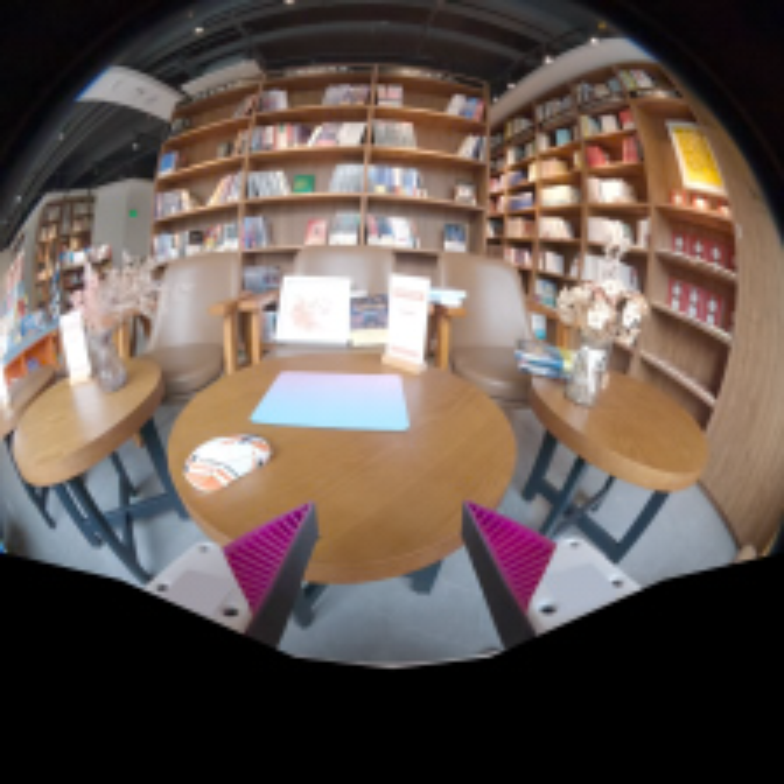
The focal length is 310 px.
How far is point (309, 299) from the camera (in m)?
1.135
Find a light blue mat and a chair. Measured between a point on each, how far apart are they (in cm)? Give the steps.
Light blue mat: at (334, 400), depth ~ 53.8 cm
Chair: at (477, 323), depth ~ 129.0 cm
Difference in the image plane ~ 57.0 cm
Depth difference = 129.0 - 53.8 = 75.2 cm
Distance = sqrt(difference in the image plane**2 + depth difference**2) = sqrt(57.0**2 + 75.2**2) = 94.4 cm
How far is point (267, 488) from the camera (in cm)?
33.4
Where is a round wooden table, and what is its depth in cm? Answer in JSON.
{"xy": [386, 491], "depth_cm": 34.9}
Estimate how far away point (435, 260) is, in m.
2.257
